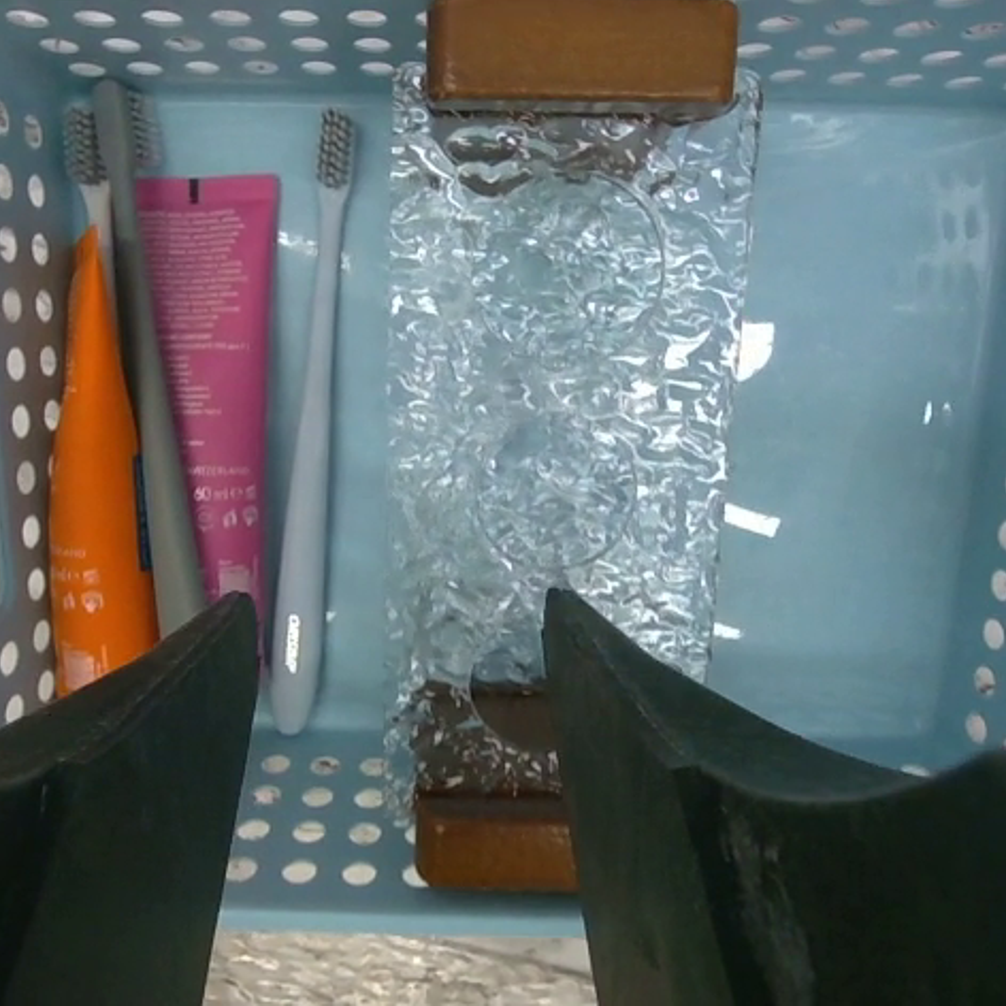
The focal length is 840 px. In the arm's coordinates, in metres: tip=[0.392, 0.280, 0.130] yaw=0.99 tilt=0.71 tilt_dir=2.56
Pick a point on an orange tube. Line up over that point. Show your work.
Orange tube: pixel (101, 570)
Where the gripper would land: (409, 558)
Gap right in the image ≈ -0.081 m
Gap up in the image ≈ -0.008 m
Image right, in the arm's axes = (cos(yaw), sin(yaw)) = (cos(0.99), sin(0.99)) = (0.549, 0.836)
Image up, in the arm's axes = (-sin(yaw), cos(yaw)) = (-0.836, 0.549)
Move = gap right · image right + gap up · image up = -0.081 · (0.549, 0.836) + (-0.008) · (-0.836, 0.549) = (-0.038, -0.072) m
Goal = tip + move = (0.392, 0.280) + (-0.038, -0.072) = (0.354, 0.208) m
Distance to move = √((-0.038)² + (-0.072)²) = 0.081 m
Lined up before the move (within 0.02 m)? 0.081 ≥ 0.02, so no
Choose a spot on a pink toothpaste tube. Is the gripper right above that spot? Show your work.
Pink toothpaste tube: pixel (205, 226)
Where the gripper would land: (409, 558)
Gap right in the image ≈ -0.058 m
Gap up in the image ≈ 0.083 m
Image right, in the arm's axes = (cos(yaw), sin(yaw)) = (cos(0.99), sin(0.99)) = (0.549, 0.836)
Image up, in the arm's axes = (-sin(yaw), cos(yaw)) = (-0.836, 0.549)
Move = gap right · image right + gap up · image up = -0.058 · (0.549, 0.836) + 0.083 · (-0.836, 0.549) = (-0.101, -0.003) m
Goal = tip + move = (0.392, 0.280) + (-0.101, -0.003) = (0.291, 0.277) m
Distance to move = √((-0.101)² + (-0.003)²) = 0.101 m
Lined up (within 0.02 m)? 0.101 ≥ 0.02, so no
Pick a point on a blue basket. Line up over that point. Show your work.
Blue basket: pixel (917, 606)
Where the gripper would land: (409, 558)
Gap right in the image ≈ 0.156 m
Gap up in the image ≈ -0.034 m
Image right, in the arm's axes = (cos(yaw), sin(yaw)) = (cos(0.99), sin(0.99)) = (0.549, 0.836)
Image up, in the arm's axes = (-sin(yaw), cos(yaw)) = (-0.836, 0.549)
Move = gap right · image right + gap up · image up = 0.156 · (0.549, 0.836) + (-0.034) · (-0.836, 0.549) = (0.114, 0.112) m
Goal = tip + move = (0.392, 0.280) + (0.114, 0.112) = (0.506, 0.392) m
Distance to move = √(0.114² + 0.112²) = 0.160 m
Lined up before the move (within 0.02 m)? 0.160 ≥ 0.02, so no
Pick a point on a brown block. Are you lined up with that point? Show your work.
Brown block: pixel (504, 52)
Where the gripper would land: (409, 558)
Gap right in the image ≈ 0.021 m
Gap up in the image ≈ 0.101 m
Image right, in the arm's axes = (cos(yaw), sin(yaw)) = (cos(0.99), sin(0.99)) = (0.549, 0.836)
Image up, in the arm's axes = (-sin(yaw), cos(yaw)) = (-0.836, 0.549)
Move = gap right · image right + gap up · image up = 0.021 · (0.549, 0.836) + 0.101 · (-0.836, 0.549) = (-0.073, 0.073) m
Goal = tip + move = (0.392, 0.280) + (-0.073, 0.073) = (0.319, 0.353) m
Distance to move = √((-0.073)² + 0.073²) = 0.103 m
Lined up (within 0.02 m)? 0.103 ≥ 0.02, so no
